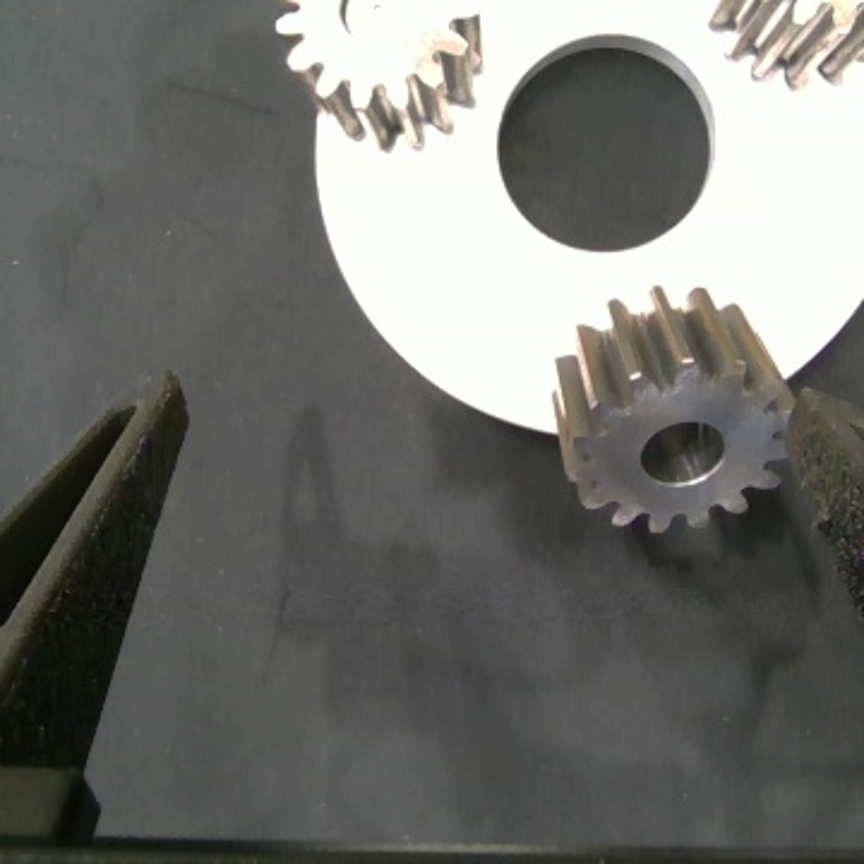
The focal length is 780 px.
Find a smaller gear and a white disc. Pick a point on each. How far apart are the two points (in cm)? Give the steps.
Smaller gear: at (675, 399), depth ≈ 13.8 cm
White disc: at (478, 296), depth ≈ 18.7 cm
Difference in the image plane ≈ 4.1 cm
Depth difference = 18.7 − 13.8 = 4.9 cm
Straight-line distance = √(difference in the image plane² + depth difference²) = √(4.1² + 4.9²) = 6.4 cm
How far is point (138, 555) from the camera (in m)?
0.105
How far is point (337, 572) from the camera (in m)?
0.200
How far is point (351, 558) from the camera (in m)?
0.199
